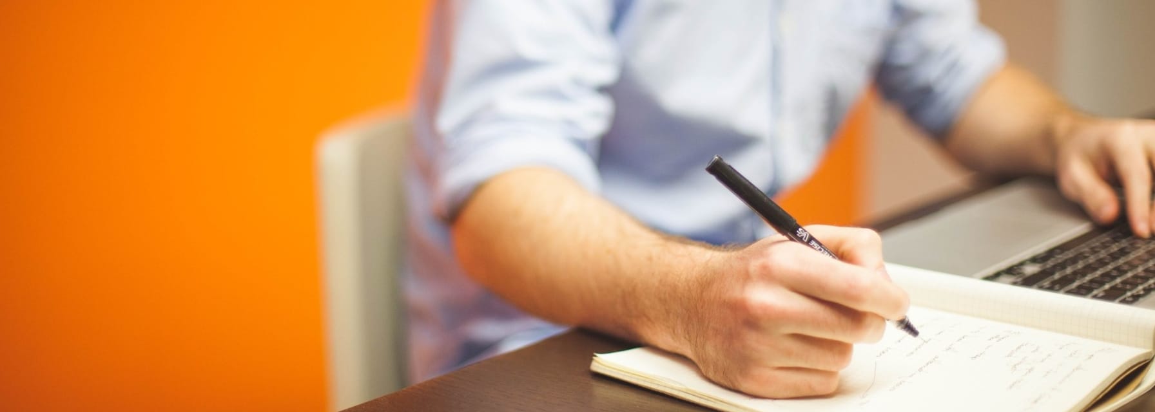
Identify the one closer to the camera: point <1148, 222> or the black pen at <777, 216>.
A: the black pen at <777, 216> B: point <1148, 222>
A
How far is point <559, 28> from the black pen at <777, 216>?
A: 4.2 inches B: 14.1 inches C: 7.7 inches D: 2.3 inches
B
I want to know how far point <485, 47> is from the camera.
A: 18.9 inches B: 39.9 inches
B
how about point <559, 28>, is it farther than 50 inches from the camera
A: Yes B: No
B
